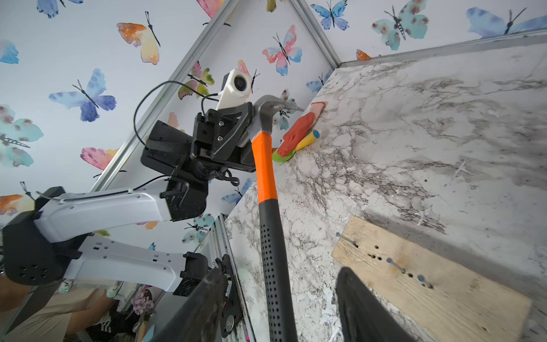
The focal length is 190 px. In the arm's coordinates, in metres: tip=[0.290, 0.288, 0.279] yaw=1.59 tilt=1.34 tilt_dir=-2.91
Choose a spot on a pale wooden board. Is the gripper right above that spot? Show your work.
Pale wooden board: at (470, 309)
Spot straight below the gripper: (422, 339)
Gap right in the picture ≈ 0.062 m
Gap up in the picture ≈ 0.016 m
Picture right, in the arm's axes = (cos(yaw), sin(yaw)) = (cos(1.59), sin(1.59)) = (-0.019, 1.000)
Picture up, in the arm's axes = (-sin(yaw), cos(yaw)) = (-1.000, -0.019)
Move = gap right × picture right + gap up × picture up = 0.062 × (-0.019, 1.000) + 0.016 × (-1.000, -0.019) = (-0.017, 0.062) m
New position = tip + move = (0.290, 0.288) + (-0.017, 0.062) = (0.273, 0.350) m
Distance to move = √((-0.017)² + 0.062²) = 0.064 m
Lined up (within 0.02 m)? 0.064 ≥ 0.02, so no
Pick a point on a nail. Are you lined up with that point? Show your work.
Nail: at (390, 260)
Spot straight below the gripper: (422, 339)
Gap right in the picture ≈ 0.007 m (measured in the arm's xy plane; from this camera angle, the point appears left of the landing spot)
Gap up in the picture ≈ 0.076 m
Picture right, in the arm's axes = (cos(yaw), sin(yaw)) = (cos(1.59), sin(1.59)) = (-0.019, 1.000)
Picture up, in the arm's axes = (-sin(yaw), cos(yaw)) = (-1.000, -0.019)
Move = gap right × picture right + gap up × picture up = 0.007 × (-0.019, 1.000) + 0.076 × (-1.000, -0.019) = (-0.076, 0.006) m
New position = tip + move = (0.290, 0.288) + (-0.076, 0.006) = (0.214, 0.294) m
Distance to move = √((-0.076)² + 0.006²) = 0.076 m
Lined up (within 0.02 m)? 0.076 ≥ 0.02, so no
